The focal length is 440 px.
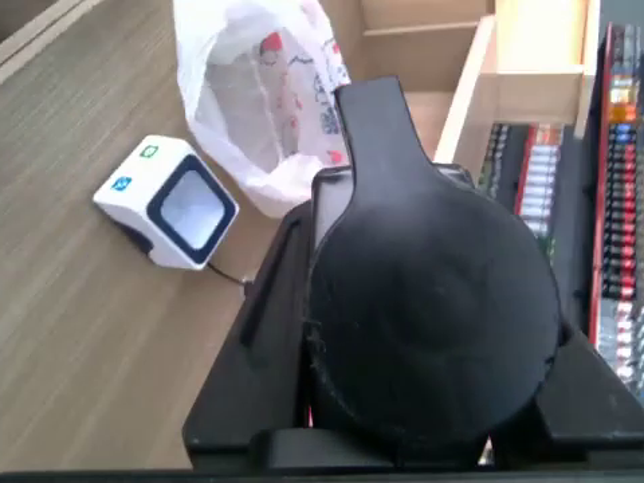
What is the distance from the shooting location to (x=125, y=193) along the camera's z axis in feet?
1.361

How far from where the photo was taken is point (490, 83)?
0.792 meters

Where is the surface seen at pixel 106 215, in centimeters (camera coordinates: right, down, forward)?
(-20.9, -2.6, 44.0)

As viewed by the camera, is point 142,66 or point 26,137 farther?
point 142,66

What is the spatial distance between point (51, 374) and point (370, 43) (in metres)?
0.797

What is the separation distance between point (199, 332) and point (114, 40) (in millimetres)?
349

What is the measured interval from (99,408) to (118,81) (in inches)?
12.97

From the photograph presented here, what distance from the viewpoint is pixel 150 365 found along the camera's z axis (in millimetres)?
520

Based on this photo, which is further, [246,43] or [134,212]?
[246,43]

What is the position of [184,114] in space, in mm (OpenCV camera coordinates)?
(-155, -145, 510)

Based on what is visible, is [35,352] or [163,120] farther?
[163,120]

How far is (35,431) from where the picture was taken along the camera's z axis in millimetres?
408

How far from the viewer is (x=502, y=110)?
89.9 centimetres

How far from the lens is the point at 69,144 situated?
0.397 meters

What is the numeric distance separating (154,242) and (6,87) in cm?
16.9

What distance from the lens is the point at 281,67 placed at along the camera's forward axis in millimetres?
558

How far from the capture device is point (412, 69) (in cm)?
88.3

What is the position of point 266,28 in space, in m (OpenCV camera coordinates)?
(-0.062, -0.240, 0.499)

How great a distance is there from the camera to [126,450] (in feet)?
1.656

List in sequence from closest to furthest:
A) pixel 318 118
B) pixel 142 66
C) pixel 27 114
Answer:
pixel 27 114, pixel 142 66, pixel 318 118

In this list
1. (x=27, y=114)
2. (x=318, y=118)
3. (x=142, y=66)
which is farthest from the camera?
(x=318, y=118)

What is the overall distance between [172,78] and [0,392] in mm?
339

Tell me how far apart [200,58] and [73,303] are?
0.265 m
